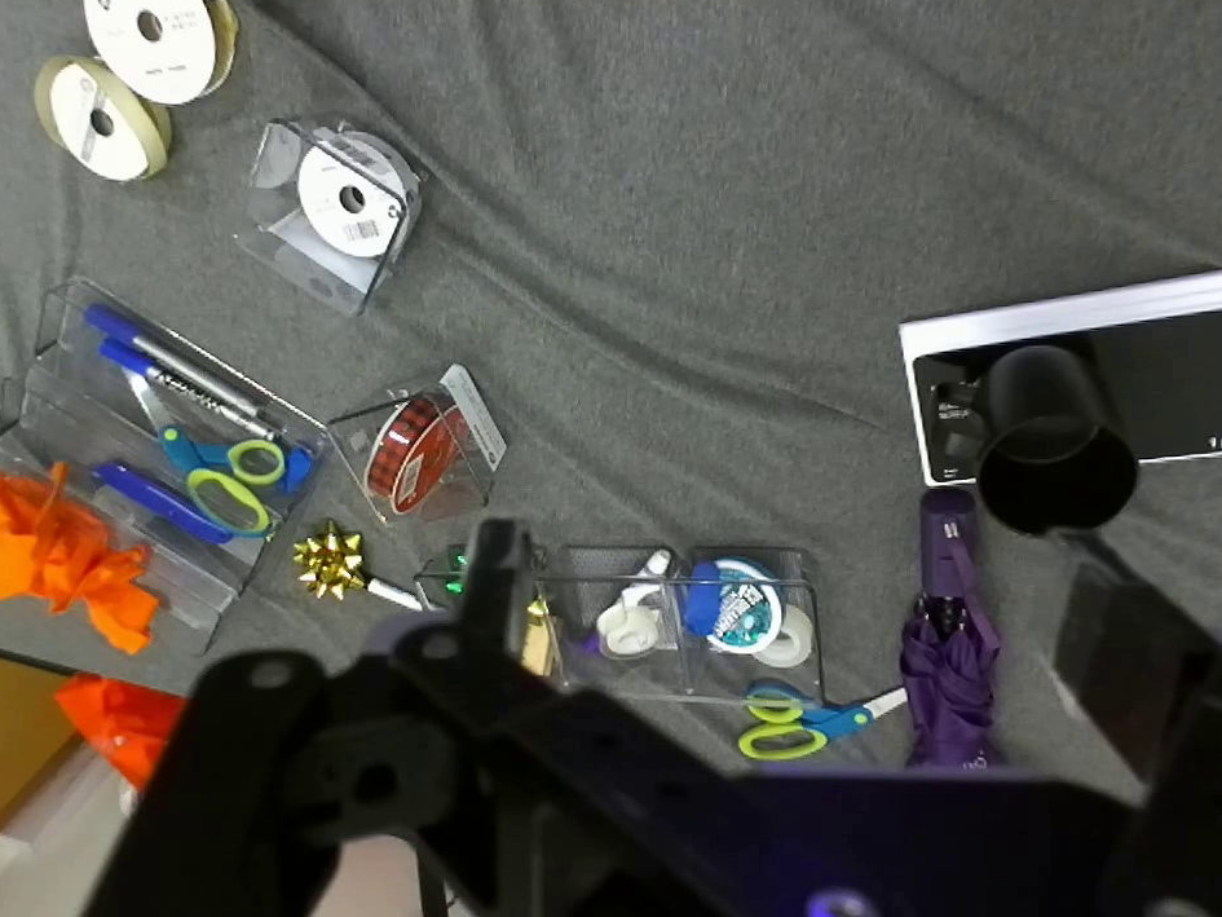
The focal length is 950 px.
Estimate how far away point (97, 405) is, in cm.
84.4
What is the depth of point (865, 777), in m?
0.097
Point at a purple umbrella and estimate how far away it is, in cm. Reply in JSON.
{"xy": [951, 640], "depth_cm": 72.2}
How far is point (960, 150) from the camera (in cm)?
57.3
